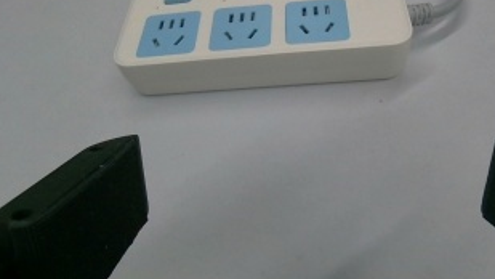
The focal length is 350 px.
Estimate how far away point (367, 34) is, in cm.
18.1
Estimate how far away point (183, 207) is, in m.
0.176
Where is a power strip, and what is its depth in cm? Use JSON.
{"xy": [265, 26], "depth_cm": 19.2}
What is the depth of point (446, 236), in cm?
15.5
